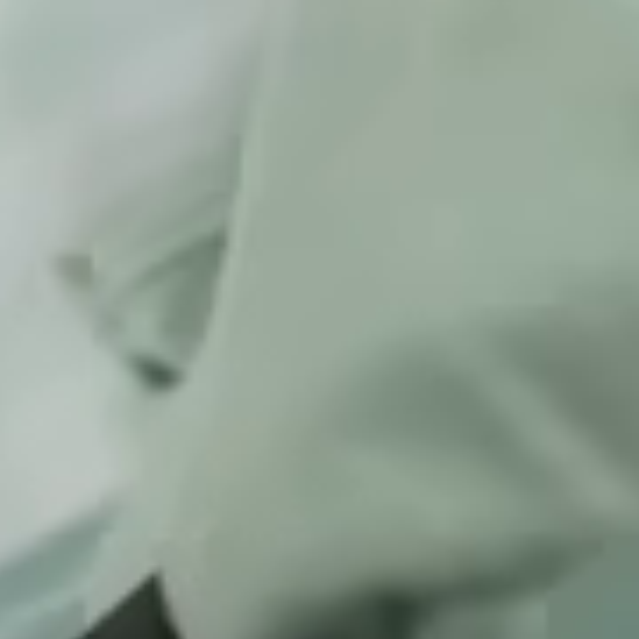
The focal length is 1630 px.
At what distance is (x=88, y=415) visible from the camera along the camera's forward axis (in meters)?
0.473

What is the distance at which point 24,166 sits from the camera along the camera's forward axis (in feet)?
1.596

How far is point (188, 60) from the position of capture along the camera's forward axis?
458mm

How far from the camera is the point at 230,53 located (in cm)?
45.1

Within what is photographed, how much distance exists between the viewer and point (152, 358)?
46.3cm

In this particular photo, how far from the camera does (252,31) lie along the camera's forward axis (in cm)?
44.8

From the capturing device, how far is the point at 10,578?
485 mm

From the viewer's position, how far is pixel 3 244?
0.490m

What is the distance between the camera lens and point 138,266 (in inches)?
18.34
